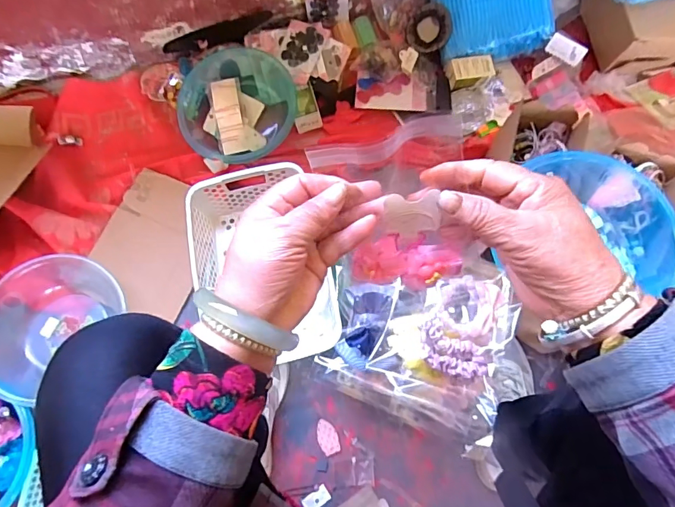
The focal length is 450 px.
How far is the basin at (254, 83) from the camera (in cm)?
87.7
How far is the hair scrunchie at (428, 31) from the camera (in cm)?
91.3
